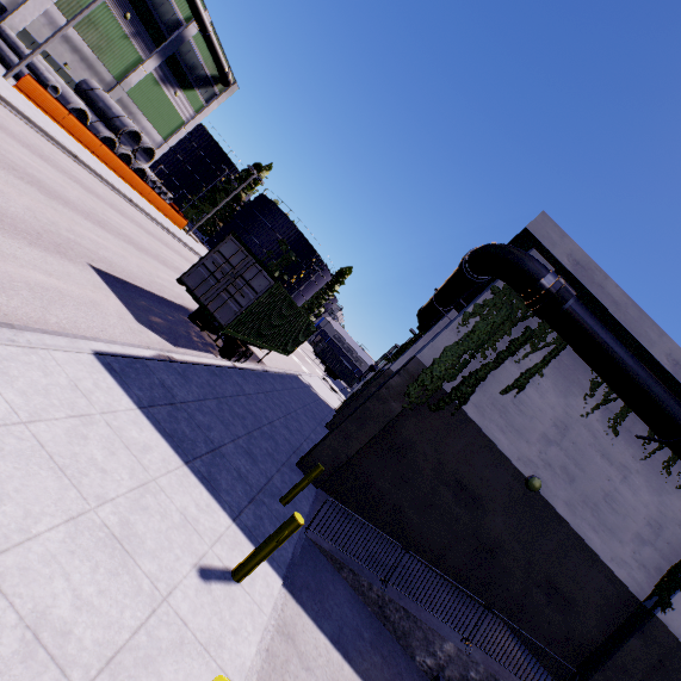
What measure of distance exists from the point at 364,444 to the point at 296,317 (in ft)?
25.3

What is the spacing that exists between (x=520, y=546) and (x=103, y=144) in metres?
33.0

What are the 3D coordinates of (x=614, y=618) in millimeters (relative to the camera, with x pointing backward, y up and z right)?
(-11007, -8326, 8215)

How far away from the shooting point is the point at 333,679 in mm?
5367

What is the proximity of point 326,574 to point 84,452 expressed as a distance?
5345mm

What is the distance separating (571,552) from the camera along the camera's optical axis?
37.0 feet

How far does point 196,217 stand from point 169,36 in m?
28.5

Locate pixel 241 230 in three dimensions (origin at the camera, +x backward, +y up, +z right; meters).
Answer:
(-60.54, 17.04, -15.39)

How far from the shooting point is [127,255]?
14958mm

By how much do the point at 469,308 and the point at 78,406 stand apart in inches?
398

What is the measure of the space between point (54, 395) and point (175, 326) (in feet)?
27.5

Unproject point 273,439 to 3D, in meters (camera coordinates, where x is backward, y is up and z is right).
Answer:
(-11.59, -3.03, -2.02)

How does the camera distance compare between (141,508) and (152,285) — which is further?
(152,285)

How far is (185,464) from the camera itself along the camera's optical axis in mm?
6438

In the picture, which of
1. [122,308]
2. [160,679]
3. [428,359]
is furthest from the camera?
[428,359]

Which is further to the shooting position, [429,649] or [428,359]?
[428,359]

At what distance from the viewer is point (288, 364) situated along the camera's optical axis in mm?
31528

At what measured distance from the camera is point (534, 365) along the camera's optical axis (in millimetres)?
11873

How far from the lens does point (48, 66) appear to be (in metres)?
28.1

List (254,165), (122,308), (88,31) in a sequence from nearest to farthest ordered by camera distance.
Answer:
1. (122,308)
2. (88,31)
3. (254,165)

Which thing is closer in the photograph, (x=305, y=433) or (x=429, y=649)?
(x=429, y=649)

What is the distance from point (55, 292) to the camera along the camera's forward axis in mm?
7930

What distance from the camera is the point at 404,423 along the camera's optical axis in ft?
39.1
